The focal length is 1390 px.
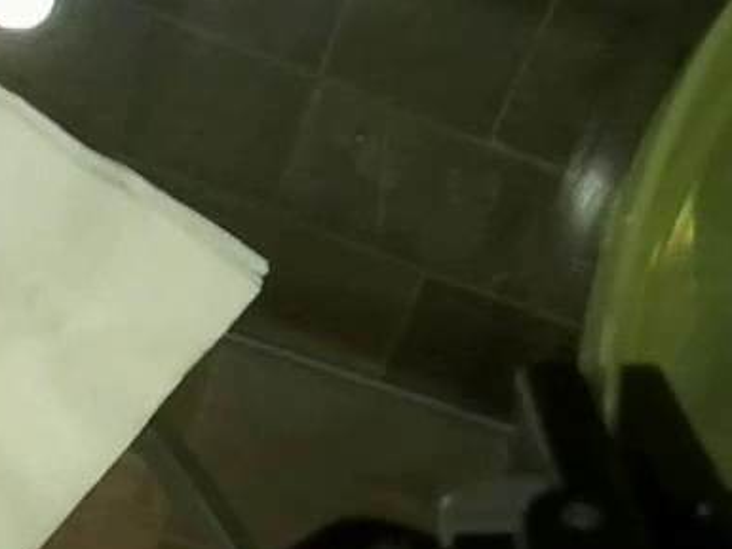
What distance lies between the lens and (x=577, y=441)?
5.74 inches

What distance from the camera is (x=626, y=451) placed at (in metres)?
0.145

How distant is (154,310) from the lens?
0.399m

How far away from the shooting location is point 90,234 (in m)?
0.387

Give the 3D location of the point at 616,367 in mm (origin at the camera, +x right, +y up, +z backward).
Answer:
(30, -11, -165)

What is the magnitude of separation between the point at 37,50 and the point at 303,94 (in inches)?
2.87

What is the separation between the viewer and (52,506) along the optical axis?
0.448 m

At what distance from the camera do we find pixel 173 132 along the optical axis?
383mm

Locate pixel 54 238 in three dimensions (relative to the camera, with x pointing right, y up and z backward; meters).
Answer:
(-0.087, 0.010, -0.388)

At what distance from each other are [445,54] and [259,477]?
178 millimetres

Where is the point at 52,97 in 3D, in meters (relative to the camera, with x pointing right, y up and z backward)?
(-0.087, 0.049, -0.384)

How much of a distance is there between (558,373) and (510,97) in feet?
0.687

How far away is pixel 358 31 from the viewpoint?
35.9cm

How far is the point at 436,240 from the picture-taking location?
40.1 cm

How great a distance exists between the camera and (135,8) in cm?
36.6

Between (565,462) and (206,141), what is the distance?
0.256 metres
